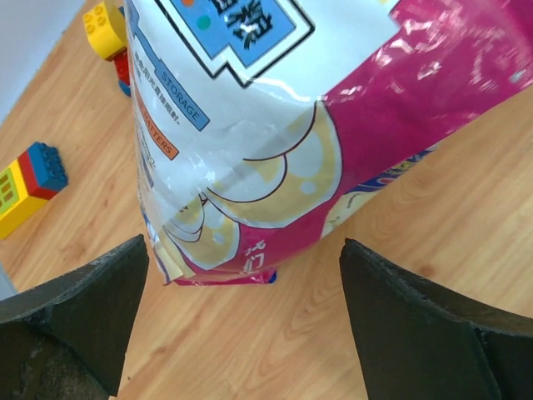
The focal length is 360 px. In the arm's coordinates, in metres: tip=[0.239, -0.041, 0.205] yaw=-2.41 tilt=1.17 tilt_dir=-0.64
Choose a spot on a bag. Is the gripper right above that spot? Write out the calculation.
Bag: at (301, 93)
Spot straight below the gripper: (243, 245)
Error right in the picture ≈ 0.041 m
Error up in the picture ≈ 0.032 m
Picture right, in the arm's axes = (cos(yaw), sin(yaw)) = (cos(-2.41), sin(-2.41)) = (-0.744, -0.668)
Picture up, in the arm's axes = (-sin(yaw), cos(yaw)) = (0.668, -0.744)
Move = error right * picture right + error up * picture up = 0.041 * (-0.744, -0.668) + 0.032 * (0.668, -0.744) = (-0.009, -0.051) m
Goal = tip + move = (0.239, -0.041) + (-0.009, -0.051) = (0.230, -0.092) m
Length of the move = sqrt((-0.009)^2 + (-0.051)^2) = 0.052 m
Lined up (within 0.02 m)? 0.052 >= 0.02, so no
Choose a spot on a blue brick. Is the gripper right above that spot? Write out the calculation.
Blue brick: at (47, 167)
Spot straight below the gripper: (243, 245)
Error right in the picture ≈ -0.352 m
Error up in the picture ≈ 0.130 m
Picture right, in the arm's axes = (cos(yaw), sin(yaw)) = (cos(-2.41), sin(-2.41)) = (-0.744, -0.668)
Picture up, in the arm's axes = (-sin(yaw), cos(yaw)) = (0.668, -0.744)
Move = error right * picture right + error up * picture up = -0.352 * (-0.744, -0.668) + 0.130 * (0.668, -0.744) = (0.349, 0.138) m
Goal = tip + move = (0.239, -0.041) + (0.349, 0.138) = (0.588, 0.097) m
Length of the move = sqrt(0.349^2 + 0.138^2) = 0.375 m
Lined up (within 0.02 m)? 0.375 >= 0.02, so no
